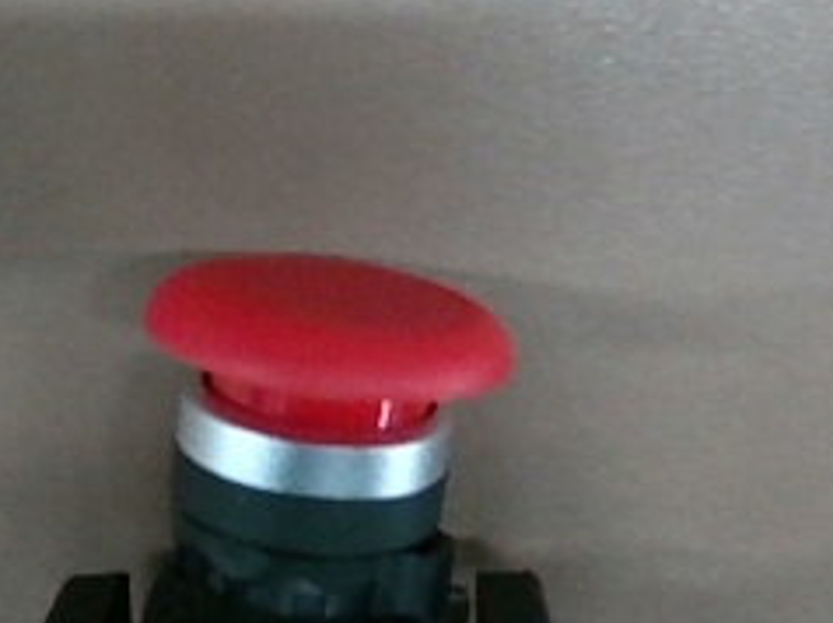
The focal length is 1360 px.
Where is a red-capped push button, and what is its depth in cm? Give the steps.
Position in the image: (323, 348)
Opposite edges: (169, 350), (509, 350)
Size in the image = 509 - 169 = 340 px
True size ≈ 3.4 cm
Depth = focal length · true size / size in the image = 1360 · 3.4 / 340 = 13.6 cm
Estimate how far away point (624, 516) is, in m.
0.163
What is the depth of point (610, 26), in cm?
15.7
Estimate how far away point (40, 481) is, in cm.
15.9
